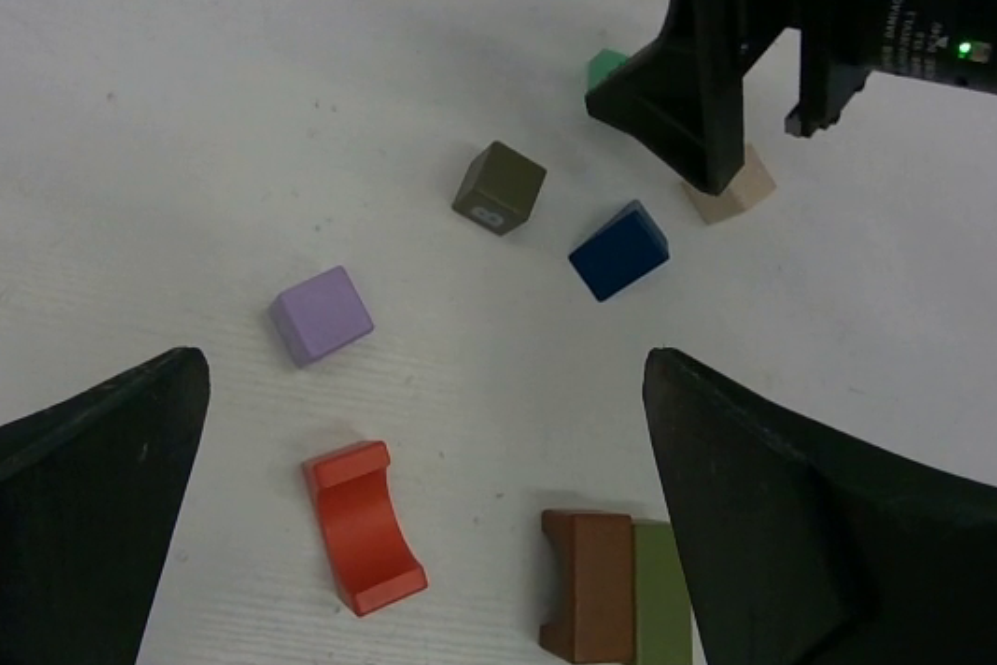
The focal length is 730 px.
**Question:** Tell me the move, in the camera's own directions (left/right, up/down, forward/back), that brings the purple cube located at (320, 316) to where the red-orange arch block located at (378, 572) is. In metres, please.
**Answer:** 0.023 to the right, 0.099 down and 0.004 back

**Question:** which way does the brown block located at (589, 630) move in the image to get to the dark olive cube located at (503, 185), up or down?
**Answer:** up

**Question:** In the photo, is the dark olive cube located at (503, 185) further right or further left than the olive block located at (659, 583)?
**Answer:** left

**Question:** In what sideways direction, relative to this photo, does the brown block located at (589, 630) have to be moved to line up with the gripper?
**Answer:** left

